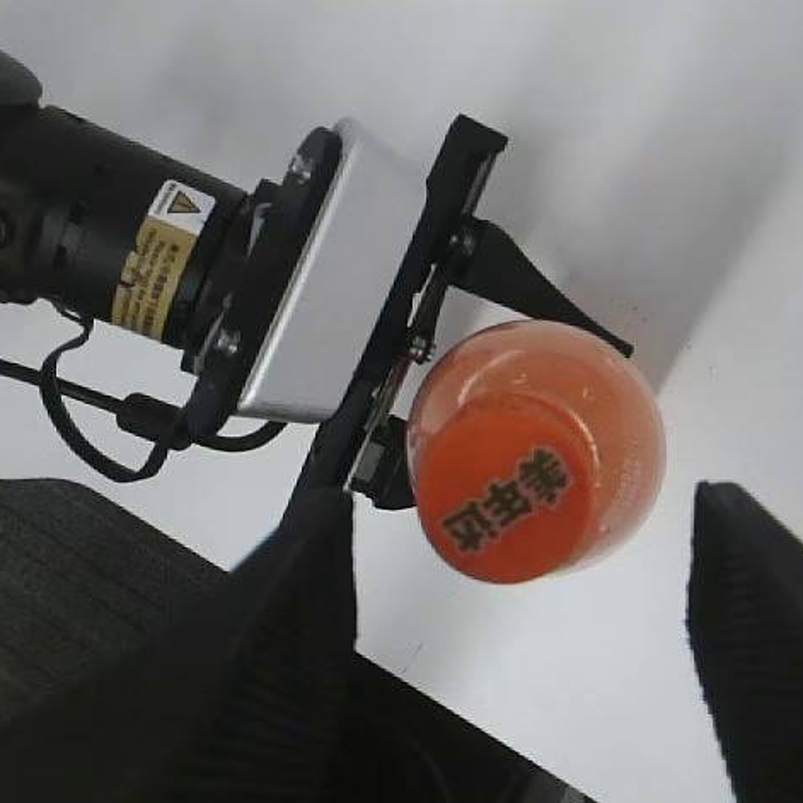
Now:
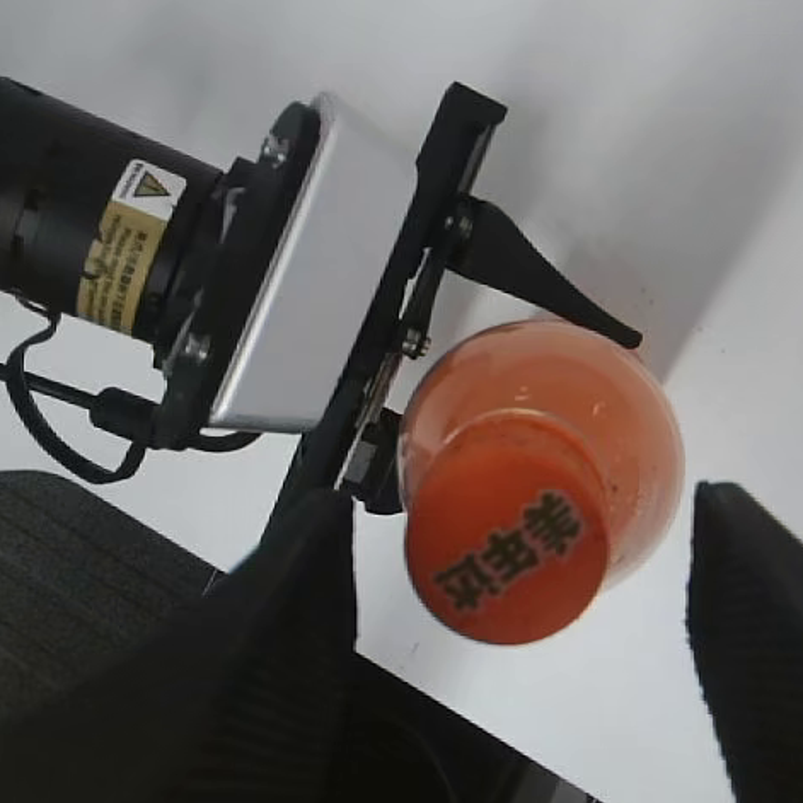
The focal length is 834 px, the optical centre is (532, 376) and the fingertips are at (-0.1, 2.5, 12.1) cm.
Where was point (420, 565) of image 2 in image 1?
[429, 511]
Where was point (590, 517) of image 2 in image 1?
[576, 471]
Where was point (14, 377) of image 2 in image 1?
[47, 380]
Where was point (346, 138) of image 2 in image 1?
[365, 159]
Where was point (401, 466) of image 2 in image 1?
[410, 456]
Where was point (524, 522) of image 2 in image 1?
[519, 474]
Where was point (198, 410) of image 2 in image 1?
[229, 396]
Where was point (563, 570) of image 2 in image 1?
[552, 516]
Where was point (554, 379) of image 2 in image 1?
[549, 367]
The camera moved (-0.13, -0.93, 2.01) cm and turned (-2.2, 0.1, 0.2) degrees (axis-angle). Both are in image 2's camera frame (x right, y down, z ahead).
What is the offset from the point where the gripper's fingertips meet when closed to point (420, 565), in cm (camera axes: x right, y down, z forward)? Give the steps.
Same point in image 1: (429, 511)
Lens distortion: small
Corrected for the turn = (429, 511) rotated by (2.2, -0.1, -0.2) degrees = (429, 479)
Disparity in y = 479 − 565 = -86 px
Pixels from centre = 479 − 376 = 103 px
Depth = (focal length × move down − pixels from centre × move ahead) ÷ disparity = (834 × (-0.93) − 103 × 2.01) ÷ (-86) = (-775.62 − 207.03) ÷ (-86) = -982.65 ÷ (-86) = 11.4 cm
Right of the camera = (x − centre x) × depth ÷ focal length = (420 − 532) × 11.4 ÷ 834 = -1.5 cm
Down from the camera = (y − centre y) × depth ÷ focal length = (565 − 376) × 11.4 ÷ 834 = 2.6 cm
Offset = (right, down, depth) − fingertips = (-1.5, 2.6, 11.4) − (-0.1, 2.5, 12.1) = (-1.4, 0.1, -0.7) cm
Between the fingers? yes
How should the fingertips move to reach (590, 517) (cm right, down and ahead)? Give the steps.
Same point in image 1: (576, 471)
Lens distortion: small
Corrected for the turn = (576, 471) rotated by (2.2, -0.1, -0.2) degrees = (575, 439)
Disparity in y = 439 − 517 = -78 px
Pixels from centre = 439 − 376 = 63 px
Depth = (focal length × move down − pixels from centre × move ahead) ÷ disparity = (834 × (-0.93) − 63 × 2.01) ÷ (-78) = (-775.62 − 126.63) ÷ (-78) = -902.25 ÷ (-78) = 11.6 cm
Right of the camera = (x − centre x) × depth ÷ focal length = (590 − 532) × 11.6 ÷ 834 = 0.8 cm
Down from the camera = (y − centre y) × depth ÷ focal length = (517 − 376) × 11.6 ÷ 834 = 2.0 cm
Offset = (right, down, depth) − fingertips = (0.8, 2.0, 11.6) − (-0.1, 2.5, 12.1) = (0.9, -0.5, -0.5) cm
Between the fingers? yes
